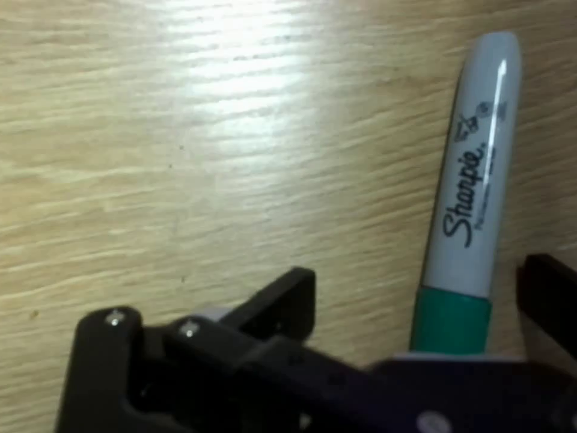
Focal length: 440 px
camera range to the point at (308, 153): 0.15 m
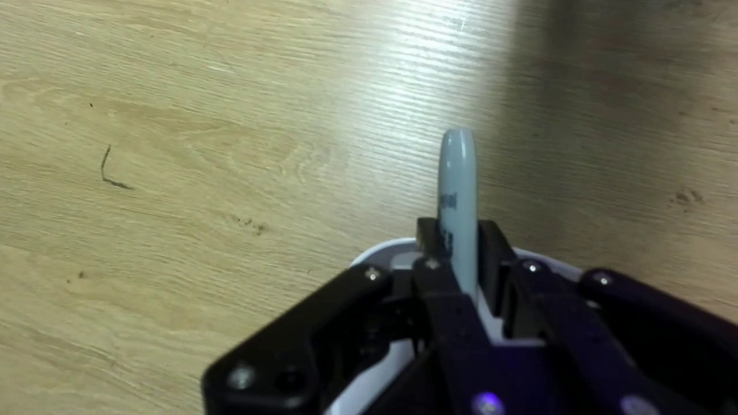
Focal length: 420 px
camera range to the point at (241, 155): 0.32 m
